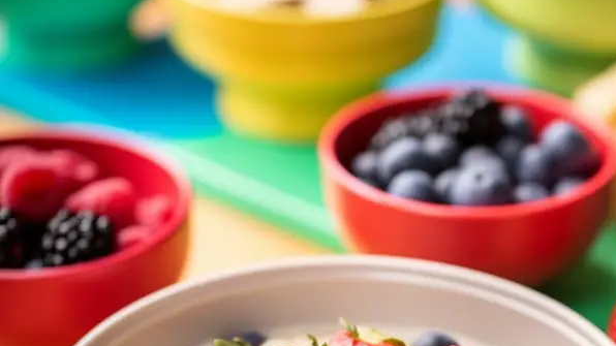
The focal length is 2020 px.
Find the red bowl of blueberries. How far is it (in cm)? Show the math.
Position in the image: (469, 178)
Endpoints: (320, 165), (609, 191)
Apparent span = √((609 - 320)² + (191 - 165)²) = 290 px
Actual span ≈ 9.4 cm
Depth = focal length · actual span / apparent span = 2020 · 9.4 / 290 = 65.5 cm
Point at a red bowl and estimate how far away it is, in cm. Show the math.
Position in the image: (465, 227)
Endpoints: (322, 177), (607, 217)
Apparent span = √((607 - 322)² + (217 - 177)²) = 288 px
Actual span ≈ 9.1 cm
Depth = focal length · actual span / apparent span = 2020 · 9.1 / 288 = 63.8 cm
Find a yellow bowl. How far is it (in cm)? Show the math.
Position in the image: (298, 42)
Endpoints: (179, 53), (435, 26)
Apparent span = √((435 - 179)² + (53 - 26)²) = 257 px
Actual span ≈ 9.5 cm
Depth = focal length · actual span / apparent span = 2020 · 9.5 / 257 = 74.7 cm
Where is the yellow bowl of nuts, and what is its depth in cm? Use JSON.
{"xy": [303, 8], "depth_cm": 74.2}
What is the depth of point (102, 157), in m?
0.668
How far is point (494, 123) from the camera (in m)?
0.674
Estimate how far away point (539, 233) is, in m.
0.639
